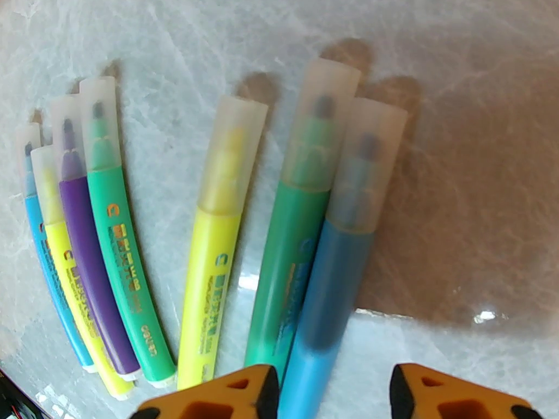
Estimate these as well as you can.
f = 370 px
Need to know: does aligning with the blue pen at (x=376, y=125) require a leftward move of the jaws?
Nope.
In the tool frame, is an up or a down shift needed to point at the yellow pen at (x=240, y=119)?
Up.
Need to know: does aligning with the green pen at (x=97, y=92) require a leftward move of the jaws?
Yep.
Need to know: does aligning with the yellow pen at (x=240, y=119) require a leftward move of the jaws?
Yep.
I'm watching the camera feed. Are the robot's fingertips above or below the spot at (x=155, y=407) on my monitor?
Above.
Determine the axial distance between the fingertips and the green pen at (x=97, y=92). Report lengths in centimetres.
6.2 cm.
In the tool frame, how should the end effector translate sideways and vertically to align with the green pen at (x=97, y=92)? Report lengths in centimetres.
9.0 cm left; 6.4 cm up.
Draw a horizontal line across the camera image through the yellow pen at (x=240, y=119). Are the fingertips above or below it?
Below.
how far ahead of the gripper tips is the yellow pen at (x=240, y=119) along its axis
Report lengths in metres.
0.044 m.
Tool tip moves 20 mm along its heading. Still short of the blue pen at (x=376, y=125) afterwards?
Yep.
